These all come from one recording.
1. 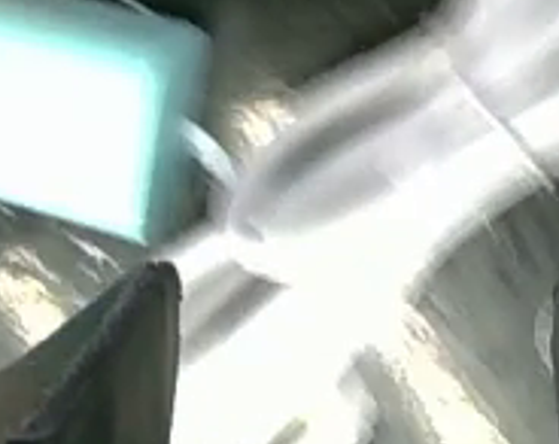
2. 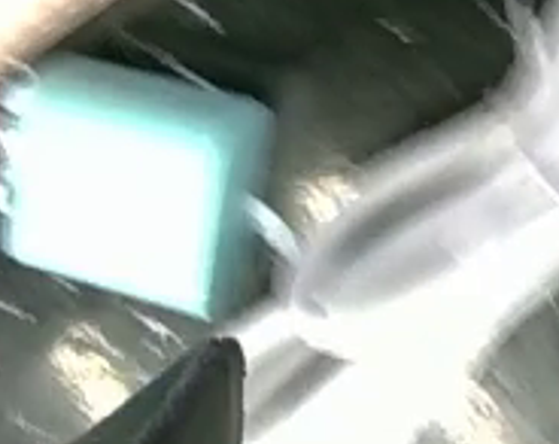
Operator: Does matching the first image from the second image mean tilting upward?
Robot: no
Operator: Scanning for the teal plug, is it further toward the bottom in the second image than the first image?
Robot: yes
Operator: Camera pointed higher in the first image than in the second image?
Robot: no
